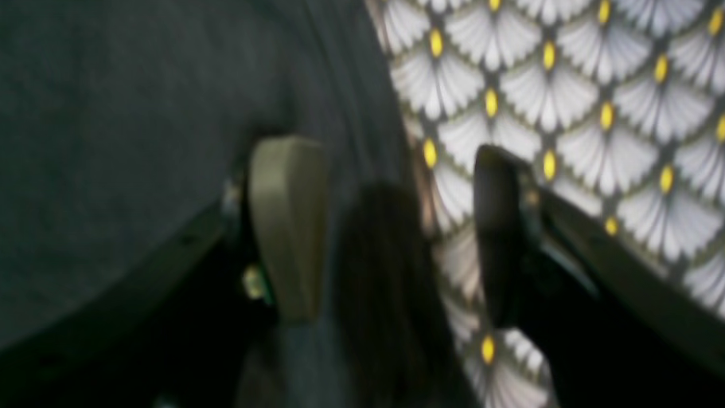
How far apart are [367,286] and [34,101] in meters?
0.123

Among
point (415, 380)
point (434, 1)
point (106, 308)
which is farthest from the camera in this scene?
point (434, 1)

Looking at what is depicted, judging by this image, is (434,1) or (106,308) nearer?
(106,308)

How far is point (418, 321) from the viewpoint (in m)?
0.134

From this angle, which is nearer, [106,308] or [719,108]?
[106,308]

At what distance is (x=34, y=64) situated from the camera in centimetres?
15.2

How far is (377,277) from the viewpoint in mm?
136

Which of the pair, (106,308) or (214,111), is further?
(214,111)

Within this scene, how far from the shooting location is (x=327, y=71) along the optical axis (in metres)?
0.147

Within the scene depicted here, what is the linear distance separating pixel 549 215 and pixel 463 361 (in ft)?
0.222

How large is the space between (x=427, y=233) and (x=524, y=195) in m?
0.057

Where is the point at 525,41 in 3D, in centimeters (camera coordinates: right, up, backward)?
(5.7, 5.6, -14.8)

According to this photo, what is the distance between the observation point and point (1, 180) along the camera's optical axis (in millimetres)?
144

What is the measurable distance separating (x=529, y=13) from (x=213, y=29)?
4.30 inches

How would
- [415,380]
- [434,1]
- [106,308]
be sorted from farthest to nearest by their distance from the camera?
[434,1], [415,380], [106,308]

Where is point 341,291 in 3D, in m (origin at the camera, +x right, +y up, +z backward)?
(-0.006, -0.027, -0.135)

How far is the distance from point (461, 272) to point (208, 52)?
0.365ft

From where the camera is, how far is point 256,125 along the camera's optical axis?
14.6cm

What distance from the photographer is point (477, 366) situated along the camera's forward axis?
0.130 metres

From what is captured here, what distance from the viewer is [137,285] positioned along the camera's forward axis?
0.071m

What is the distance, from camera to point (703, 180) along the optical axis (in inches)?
5.34

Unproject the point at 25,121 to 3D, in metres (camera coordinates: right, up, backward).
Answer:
(-0.107, 0.026, -0.148)

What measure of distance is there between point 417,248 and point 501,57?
0.072 metres
